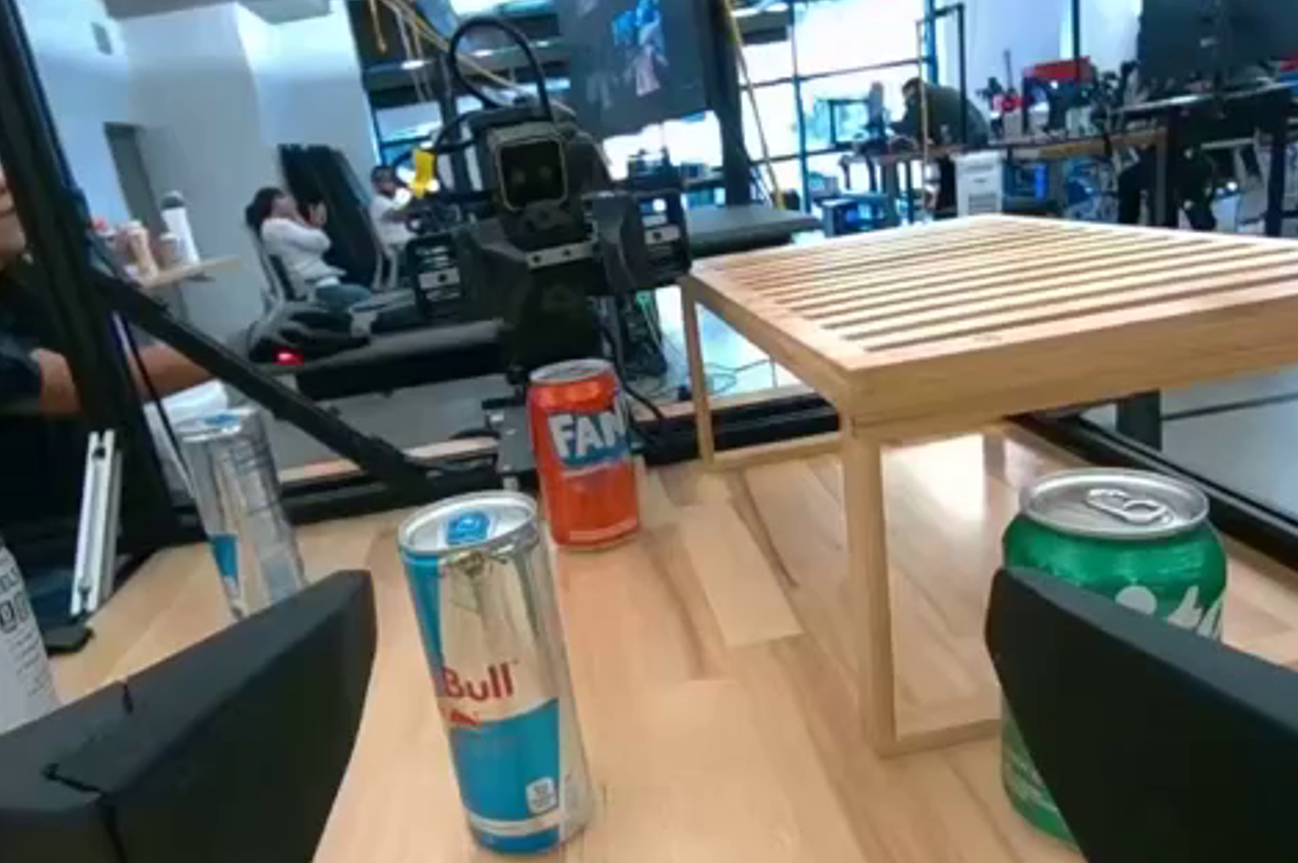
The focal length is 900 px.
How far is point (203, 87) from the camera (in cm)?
479.1
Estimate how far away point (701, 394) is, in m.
0.713
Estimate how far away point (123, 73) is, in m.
4.766
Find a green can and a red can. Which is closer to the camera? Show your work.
Green can: pixel (1108, 529), depth ≈ 27.0 cm
Red can: pixel (574, 405), depth ≈ 57.9 cm
Compare the depths: 27.0 < 57.9
Answer: green can
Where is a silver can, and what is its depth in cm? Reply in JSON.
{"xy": [236, 488], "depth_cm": 55.6}
